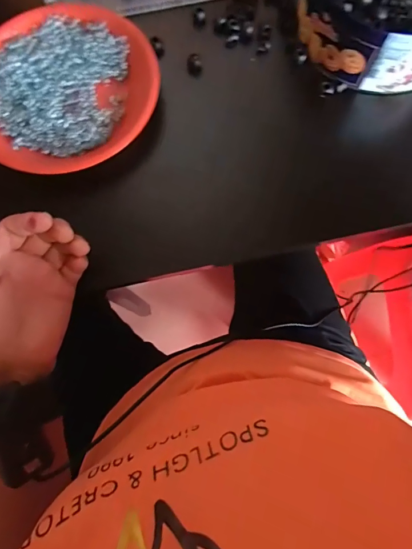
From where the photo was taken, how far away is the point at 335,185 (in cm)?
59.7

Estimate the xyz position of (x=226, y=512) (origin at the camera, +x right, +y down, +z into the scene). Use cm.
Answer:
(1.1, 12.9, 20.6)

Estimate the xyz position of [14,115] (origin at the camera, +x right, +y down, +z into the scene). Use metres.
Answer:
(-0.200, -0.166, 0.370)

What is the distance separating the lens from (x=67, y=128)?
14.27 inches

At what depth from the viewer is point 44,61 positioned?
37.3 centimetres

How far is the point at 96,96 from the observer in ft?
1.230

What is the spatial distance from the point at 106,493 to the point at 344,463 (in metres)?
0.146

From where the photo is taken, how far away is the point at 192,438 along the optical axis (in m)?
0.253

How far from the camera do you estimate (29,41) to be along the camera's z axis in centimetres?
37.6

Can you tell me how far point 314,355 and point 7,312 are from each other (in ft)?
0.960

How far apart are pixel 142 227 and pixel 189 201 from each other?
0.092 m

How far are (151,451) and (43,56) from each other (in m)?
0.394

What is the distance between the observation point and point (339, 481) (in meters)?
0.196

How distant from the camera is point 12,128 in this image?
1.206ft

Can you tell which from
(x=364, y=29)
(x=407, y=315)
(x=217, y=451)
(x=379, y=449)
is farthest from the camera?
(x=407, y=315)

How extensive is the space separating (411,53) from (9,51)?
1.302ft

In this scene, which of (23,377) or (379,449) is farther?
(23,377)

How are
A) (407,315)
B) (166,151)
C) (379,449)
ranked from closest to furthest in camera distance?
(379,449) < (166,151) < (407,315)

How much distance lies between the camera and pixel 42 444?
266 millimetres

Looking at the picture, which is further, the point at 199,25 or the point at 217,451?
the point at 199,25

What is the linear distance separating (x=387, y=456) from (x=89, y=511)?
178 mm

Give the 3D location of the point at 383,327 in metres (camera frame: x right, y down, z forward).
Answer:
(0.325, 0.095, 0.677)
